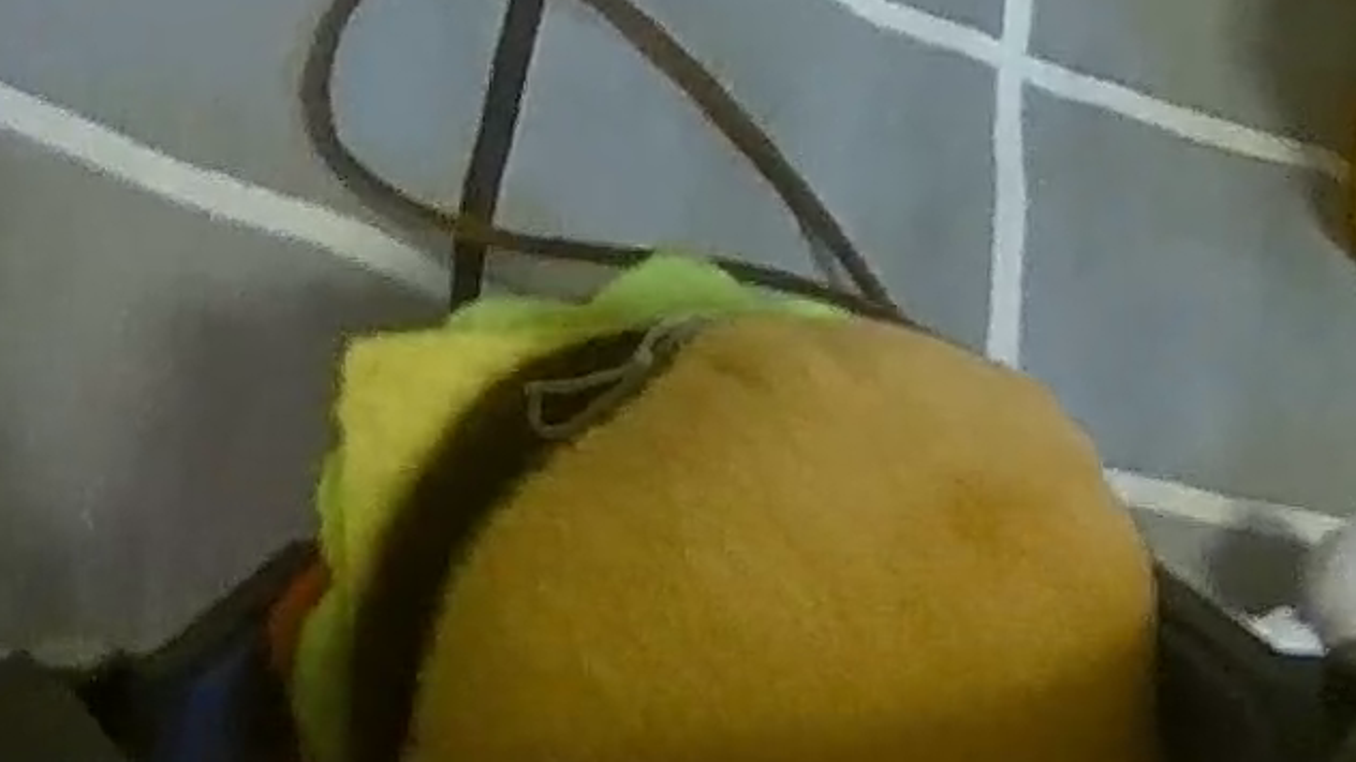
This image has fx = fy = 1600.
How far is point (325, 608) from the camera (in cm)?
11.8
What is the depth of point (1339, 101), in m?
0.24
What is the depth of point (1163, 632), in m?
0.12
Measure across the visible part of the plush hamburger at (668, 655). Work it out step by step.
Physical size ≈ 6.7 cm
Edge pixels: (284, 642), (1150, 673)
Size in the image = sqrt((1150 - 284)^2 + (673 - 642)^2) = 867 px
